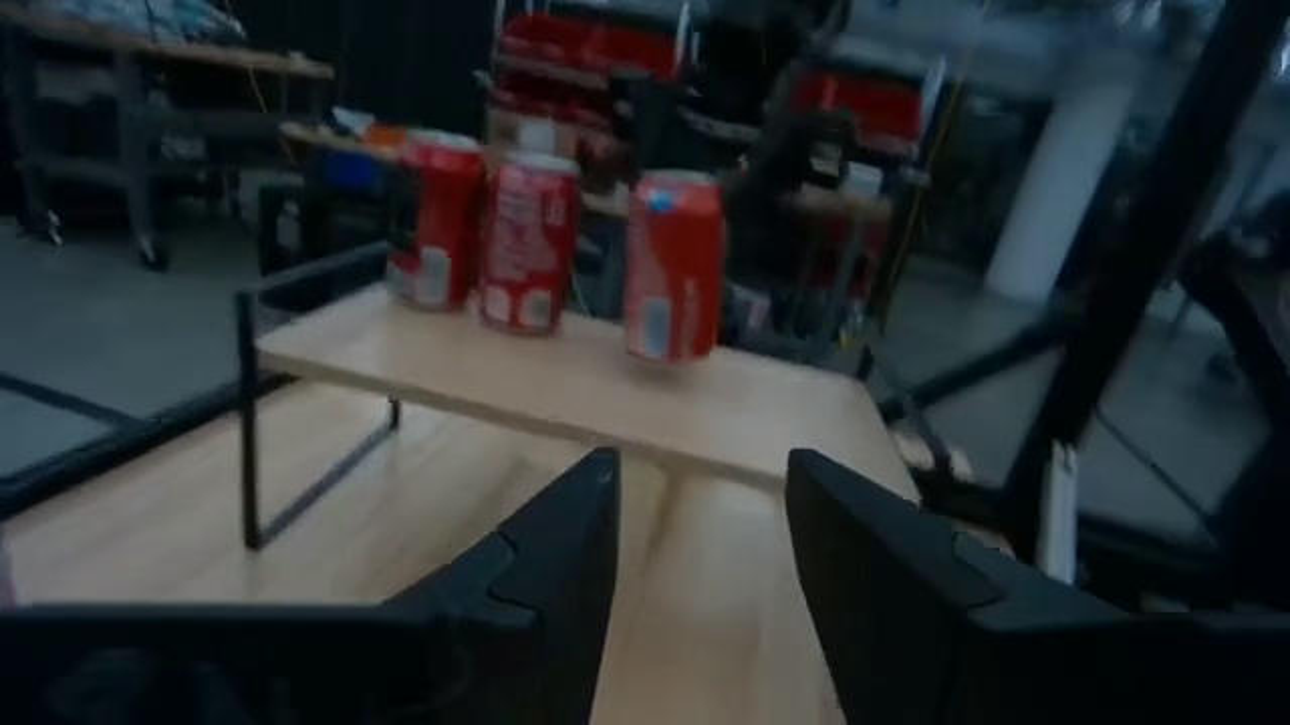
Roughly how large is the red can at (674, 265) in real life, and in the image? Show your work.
Real size ≈ 12.2 cm
Edge pixels: (670, 361), (679, 172)
Apparent size = √((679 − 670)² + (361 − 172)²) = 189 px
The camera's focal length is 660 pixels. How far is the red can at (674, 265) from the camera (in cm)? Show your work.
Distance = focal length × real size ÷ apparent size = 660 × 12.2 ÷ 189 = 42.6 cm
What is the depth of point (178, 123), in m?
3.05
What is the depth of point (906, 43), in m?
4.26
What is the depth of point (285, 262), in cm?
284.9
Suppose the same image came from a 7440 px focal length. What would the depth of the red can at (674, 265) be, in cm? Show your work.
Distance = focal length × real size ÷ apparent size = 7440 × 12.2 ÷ 189 = 480.3 cm
